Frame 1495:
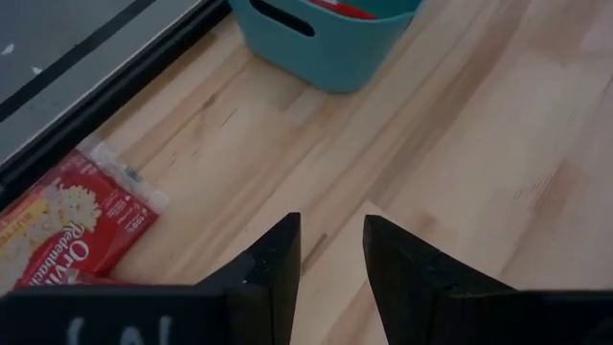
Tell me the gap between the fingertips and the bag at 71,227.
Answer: The bag at 71,227 lies roughly 262mm from the fingertips.
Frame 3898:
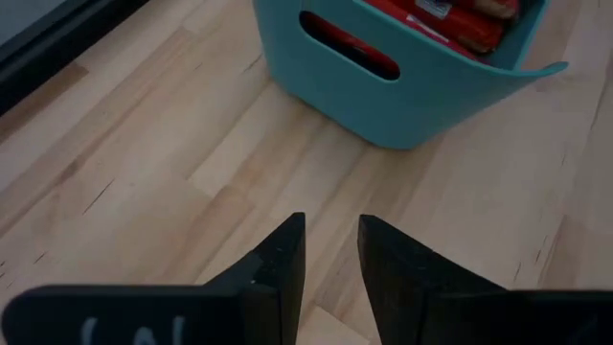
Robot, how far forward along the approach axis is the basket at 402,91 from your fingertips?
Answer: Counting only the direction the gripper points, the basket at 402,91 is ahead of the jaw tips by 81mm.
